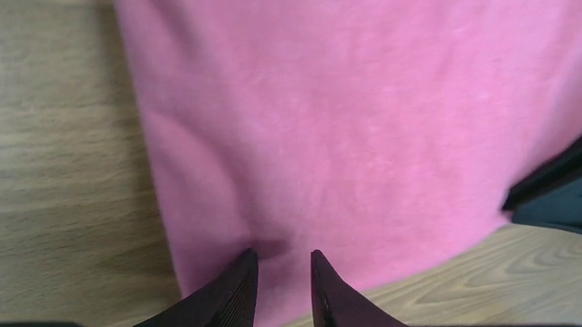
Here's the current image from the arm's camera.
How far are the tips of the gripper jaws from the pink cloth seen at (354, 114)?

6.0 centimetres away.

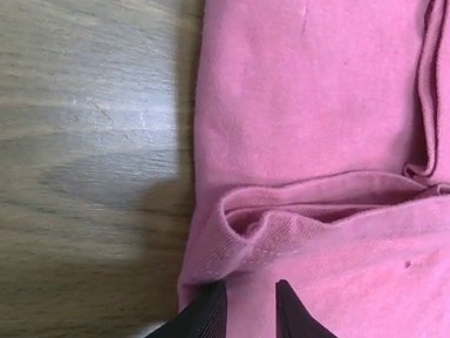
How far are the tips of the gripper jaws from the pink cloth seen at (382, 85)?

9.3 centimetres away.

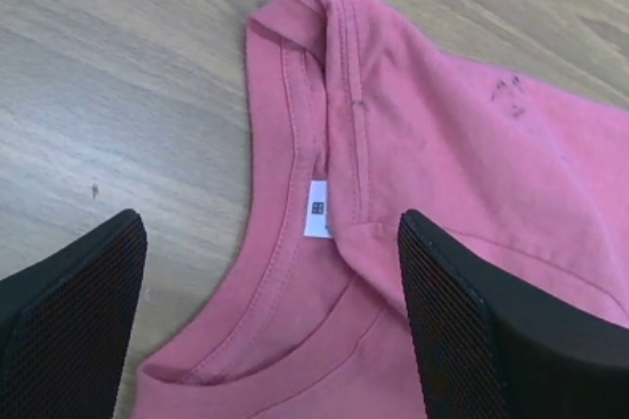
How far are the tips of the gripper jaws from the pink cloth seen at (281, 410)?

14.8 centimetres away.

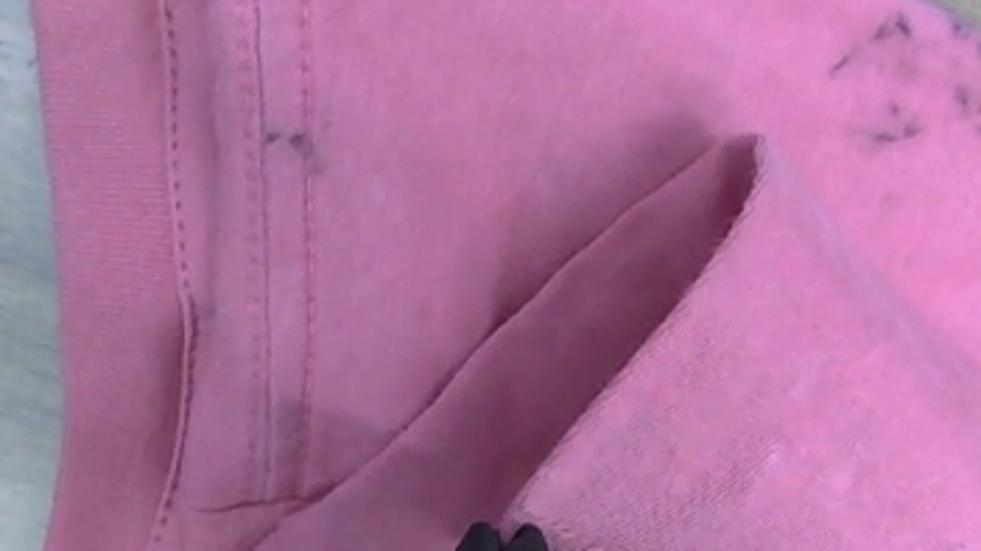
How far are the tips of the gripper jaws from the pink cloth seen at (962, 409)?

8.5 centimetres away.

